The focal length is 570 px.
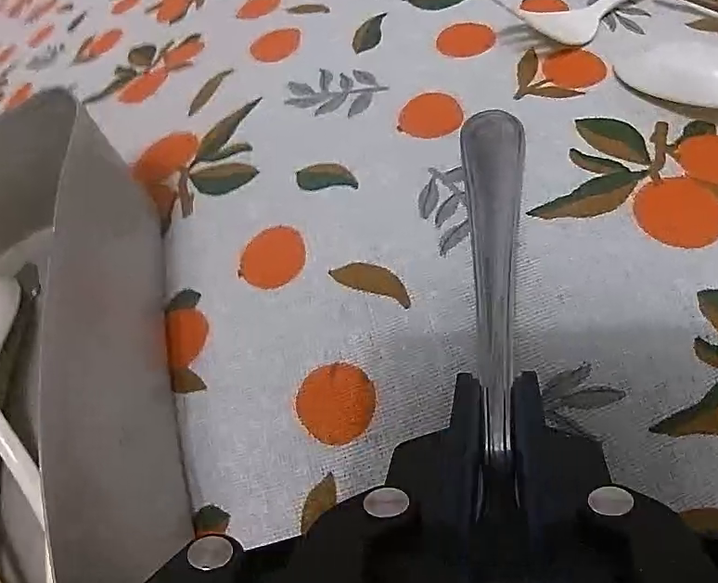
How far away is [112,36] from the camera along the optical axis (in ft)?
0.880

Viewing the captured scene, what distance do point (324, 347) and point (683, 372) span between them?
9.0cm

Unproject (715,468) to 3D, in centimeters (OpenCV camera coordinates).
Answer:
(7.7, 4.2, 10.6)

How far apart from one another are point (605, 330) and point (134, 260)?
129mm

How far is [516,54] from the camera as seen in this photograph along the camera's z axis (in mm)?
181

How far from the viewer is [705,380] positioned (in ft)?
0.378

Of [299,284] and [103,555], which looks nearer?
[103,555]

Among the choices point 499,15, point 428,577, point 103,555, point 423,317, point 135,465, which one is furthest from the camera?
point 499,15

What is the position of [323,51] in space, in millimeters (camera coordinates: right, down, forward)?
(-17, -91, 207)

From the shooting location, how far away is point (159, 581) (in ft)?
0.226

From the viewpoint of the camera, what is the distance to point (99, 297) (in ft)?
0.428

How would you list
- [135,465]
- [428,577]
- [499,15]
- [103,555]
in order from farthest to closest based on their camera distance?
[499,15] > [135,465] > [103,555] > [428,577]

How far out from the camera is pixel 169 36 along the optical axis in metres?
0.248

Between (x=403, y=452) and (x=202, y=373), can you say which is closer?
(x=403, y=452)

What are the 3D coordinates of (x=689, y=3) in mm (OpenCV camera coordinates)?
(124, -114, 174)

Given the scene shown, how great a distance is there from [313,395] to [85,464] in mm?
61

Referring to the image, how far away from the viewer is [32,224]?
0.196 meters

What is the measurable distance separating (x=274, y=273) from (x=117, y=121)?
4.77 inches

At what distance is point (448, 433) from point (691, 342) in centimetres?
6.7

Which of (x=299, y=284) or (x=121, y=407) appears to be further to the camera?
(x=299, y=284)

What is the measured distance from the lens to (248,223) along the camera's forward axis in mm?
175

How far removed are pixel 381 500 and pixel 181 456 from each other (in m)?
0.082

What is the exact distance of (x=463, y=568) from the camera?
7.2 centimetres
